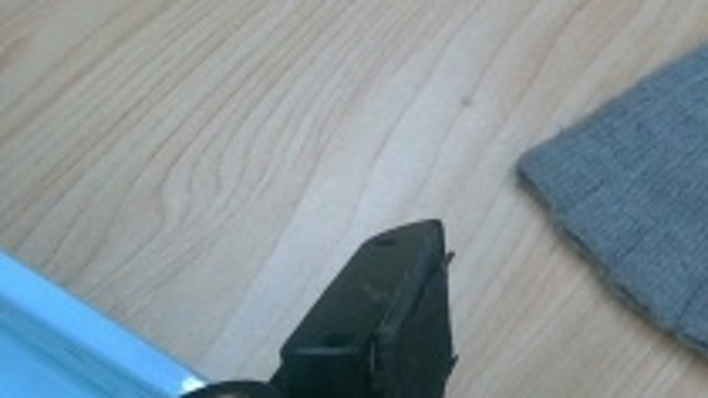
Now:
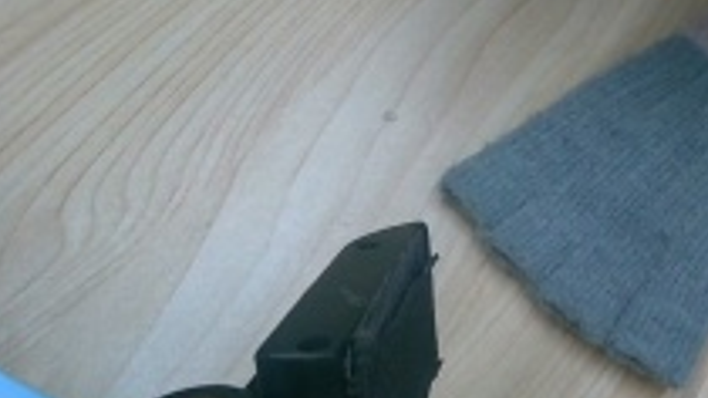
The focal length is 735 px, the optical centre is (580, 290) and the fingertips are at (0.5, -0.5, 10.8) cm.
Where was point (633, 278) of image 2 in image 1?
[703, 264]
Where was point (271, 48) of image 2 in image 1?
[355, 35]
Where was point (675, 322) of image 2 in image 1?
out of view
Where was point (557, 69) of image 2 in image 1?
[631, 56]
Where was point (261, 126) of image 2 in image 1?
[344, 110]
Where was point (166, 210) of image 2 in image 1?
[256, 189]
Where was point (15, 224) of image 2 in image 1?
[121, 199]
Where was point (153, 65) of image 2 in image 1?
[246, 51]
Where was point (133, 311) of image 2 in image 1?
[225, 284]
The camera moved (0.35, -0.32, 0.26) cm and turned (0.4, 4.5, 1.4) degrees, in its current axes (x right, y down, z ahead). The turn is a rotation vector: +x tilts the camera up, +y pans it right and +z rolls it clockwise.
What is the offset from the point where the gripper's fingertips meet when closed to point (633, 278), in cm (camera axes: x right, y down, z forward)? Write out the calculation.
Match in image 1: (703, 264)
Lens distortion: small
With the camera's turn undone = (703, 264) rotated by (-0.4, -4.5, -1.4) degrees = (644, 267)
Disparity in x = 644 − 633 = 11 px
Pixels from centre = 644 − 580 = 64 px
Depth = (focal length × move right − pixels from centre × move ahead) ÷ disparity = (735 × 0.35 − 64 × 0.26) ÷ 11 = (257.25 − 16.64) ÷ 11 = 240.61 ÷ 11 = 21.9 cm
Right of the camera = (x − centre x) × depth ÷ focal length = (633 − 580) × 21.9 ÷ 735 = 1.6 cm
Down from the camera = (y − centre y) × depth ÷ focal length = (278 − 290) × 21.9 ÷ 735 = -0.4 cm
From the fingertips = (right, down, depth) − fingertips = (1.6, -0.4, 21.9) − (0.5, -0.5, 10.8) = (1.1, 0.1, 11.1) cm
Between the fingers? no
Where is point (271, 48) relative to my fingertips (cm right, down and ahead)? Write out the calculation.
Match in image 1: (355, 35)
Lens distortion: small, but the point shifts too little to triangulate reliably
Estimated depth ≈ 23.2 cm
Right of the camera = (x − centre x) × depth ÷ focal length = (271 − 580) × 23.2 ÷ 735 = -9.8 cm
Down from the camera = (y − centre y) × depth ÷ focal length = (48 − 290) × 23.2 ÷ 735 = -7.6 cm
From the fingertips = (right, down, depth) − fingertips = (-9.8, -7.6, 23.2) − (0.5, -0.5, 10.8) = (-10.3, -7.1, 12.4) cm
Between the fingers? no
